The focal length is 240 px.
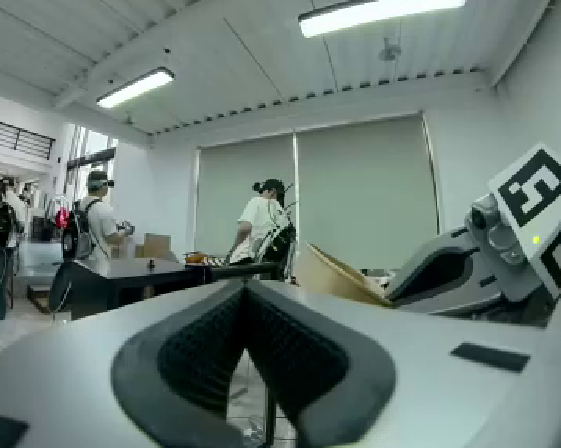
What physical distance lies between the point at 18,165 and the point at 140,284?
20.812ft

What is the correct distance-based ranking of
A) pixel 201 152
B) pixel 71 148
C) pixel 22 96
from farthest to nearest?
pixel 71 148
pixel 201 152
pixel 22 96

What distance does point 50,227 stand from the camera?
470.0 cm

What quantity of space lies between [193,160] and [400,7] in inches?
132.08

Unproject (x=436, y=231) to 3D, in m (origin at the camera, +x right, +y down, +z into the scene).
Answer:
(1.865, 0.151, 2.709)

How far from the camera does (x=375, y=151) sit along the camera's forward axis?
9.355 ft

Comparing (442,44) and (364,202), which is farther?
(364,202)

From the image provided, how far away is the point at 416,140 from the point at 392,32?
4.641 feet

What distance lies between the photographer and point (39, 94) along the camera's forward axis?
1790 mm

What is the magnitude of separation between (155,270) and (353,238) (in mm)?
2642

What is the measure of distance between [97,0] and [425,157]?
3.680m

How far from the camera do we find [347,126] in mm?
2919

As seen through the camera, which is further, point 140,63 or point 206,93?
point 206,93

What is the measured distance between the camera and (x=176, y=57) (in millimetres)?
1741

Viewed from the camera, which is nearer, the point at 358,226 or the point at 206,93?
the point at 206,93

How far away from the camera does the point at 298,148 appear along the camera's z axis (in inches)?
123.55

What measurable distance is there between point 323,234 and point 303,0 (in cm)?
256.3

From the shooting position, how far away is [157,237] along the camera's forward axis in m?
3.644

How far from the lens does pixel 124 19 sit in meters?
1.161

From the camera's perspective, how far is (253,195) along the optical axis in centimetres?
339.1

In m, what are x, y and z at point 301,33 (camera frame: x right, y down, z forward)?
(0.244, -1.595, 1.616)

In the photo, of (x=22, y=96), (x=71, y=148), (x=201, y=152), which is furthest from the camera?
(x=71, y=148)

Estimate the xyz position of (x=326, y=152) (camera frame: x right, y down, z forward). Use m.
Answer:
(0.629, -0.919, 3.035)
